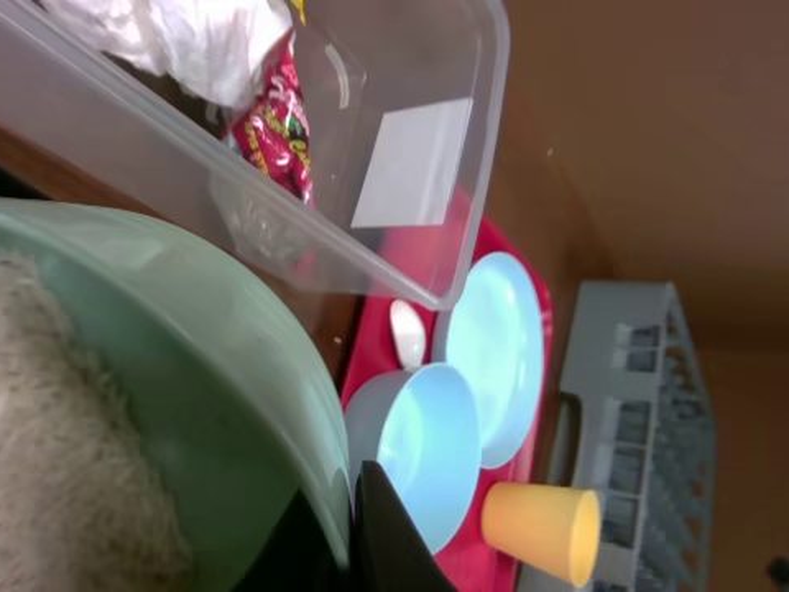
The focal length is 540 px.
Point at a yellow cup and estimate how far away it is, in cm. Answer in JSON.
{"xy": [541, 518], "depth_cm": 42.9}
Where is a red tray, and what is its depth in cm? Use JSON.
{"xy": [469, 553], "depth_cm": 45.4}
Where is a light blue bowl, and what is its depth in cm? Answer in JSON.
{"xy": [410, 410], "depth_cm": 38.0}
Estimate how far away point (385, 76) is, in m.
0.344
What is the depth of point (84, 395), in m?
0.115
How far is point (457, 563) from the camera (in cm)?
44.0
